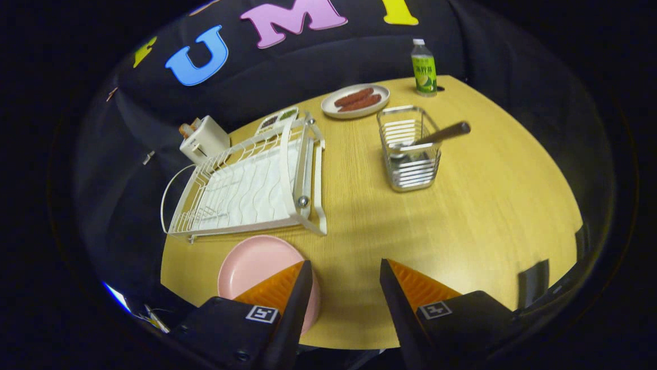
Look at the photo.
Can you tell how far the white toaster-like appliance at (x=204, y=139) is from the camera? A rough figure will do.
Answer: 46 cm.
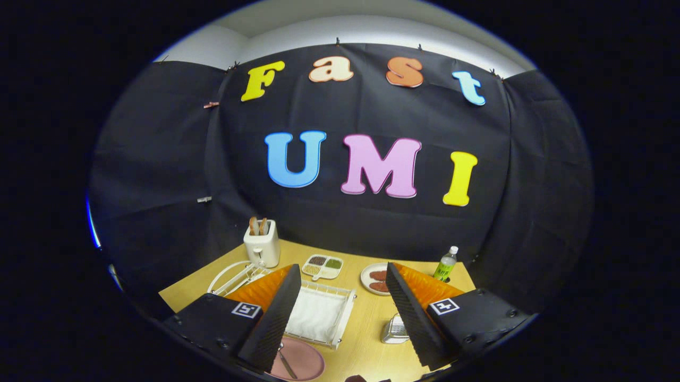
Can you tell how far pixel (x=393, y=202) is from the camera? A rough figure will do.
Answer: 78 cm.
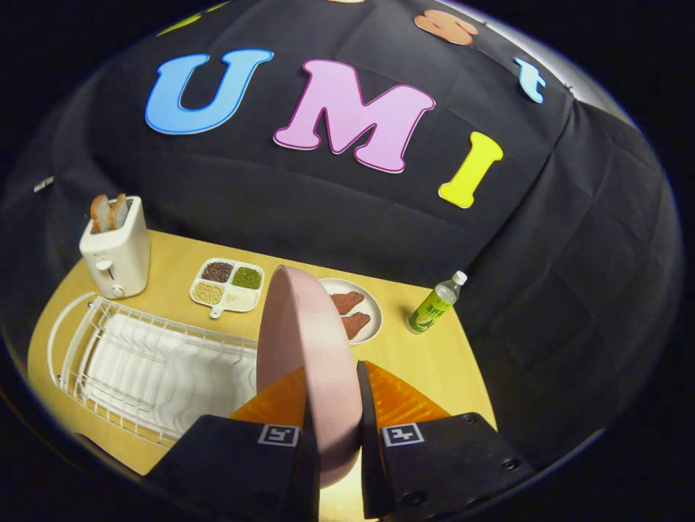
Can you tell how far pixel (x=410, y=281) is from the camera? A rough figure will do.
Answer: 89 cm.
